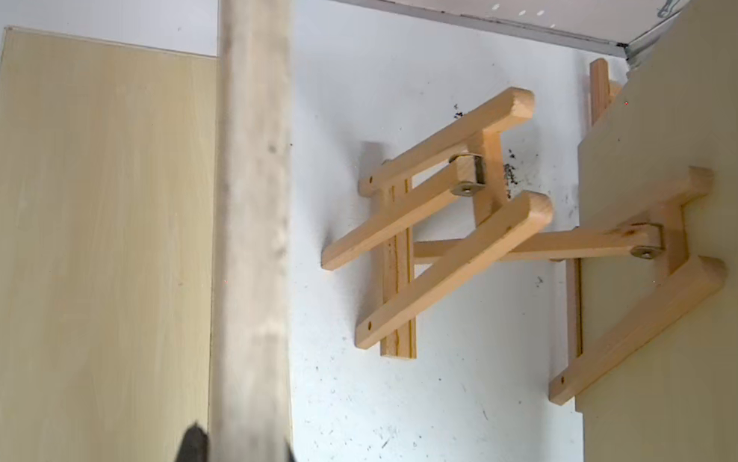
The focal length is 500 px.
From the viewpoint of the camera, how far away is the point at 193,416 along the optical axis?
430 mm

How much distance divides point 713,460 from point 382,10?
1.833ft

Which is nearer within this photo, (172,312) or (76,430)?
(76,430)

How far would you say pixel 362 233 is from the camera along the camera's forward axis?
1.548 feet

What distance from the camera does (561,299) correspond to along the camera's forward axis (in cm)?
69.8

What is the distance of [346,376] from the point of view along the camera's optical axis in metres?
0.53

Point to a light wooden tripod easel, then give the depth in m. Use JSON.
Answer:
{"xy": [642, 326], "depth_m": 0.486}

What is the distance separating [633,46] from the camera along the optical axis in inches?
37.43

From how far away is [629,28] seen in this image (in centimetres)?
91.8

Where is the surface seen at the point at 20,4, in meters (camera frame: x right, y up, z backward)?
(-0.366, 0.225, -0.441)

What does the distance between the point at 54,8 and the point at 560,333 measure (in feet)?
2.21

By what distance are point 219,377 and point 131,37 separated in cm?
54.1

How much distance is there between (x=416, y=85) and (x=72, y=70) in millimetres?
431

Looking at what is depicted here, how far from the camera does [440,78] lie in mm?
709

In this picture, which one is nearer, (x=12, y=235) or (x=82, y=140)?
(x=12, y=235)

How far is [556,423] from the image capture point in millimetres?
642

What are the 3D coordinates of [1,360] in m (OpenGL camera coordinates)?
(-0.295, -0.102, -0.361)

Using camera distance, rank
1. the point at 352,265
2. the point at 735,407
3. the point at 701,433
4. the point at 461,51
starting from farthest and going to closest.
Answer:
the point at 461,51 → the point at 352,265 → the point at 701,433 → the point at 735,407
